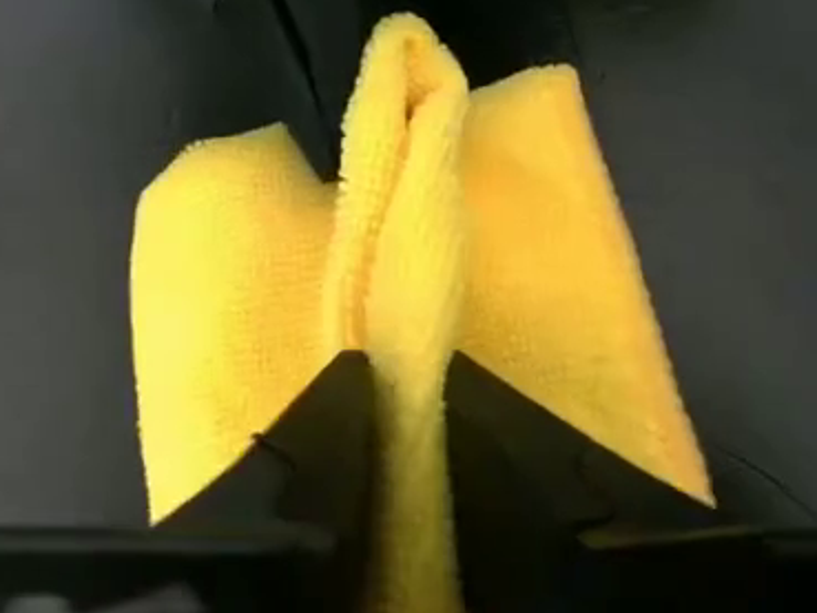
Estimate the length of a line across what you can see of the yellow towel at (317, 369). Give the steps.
Real size ≈ 8.8 cm
Opposite edges: (141, 428), (637, 263)
Apparent size = √((637 − 141)² + (428 − 263)²) = 523 px
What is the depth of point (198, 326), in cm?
12.6
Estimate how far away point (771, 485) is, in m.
0.117
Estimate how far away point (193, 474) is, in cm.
11.7
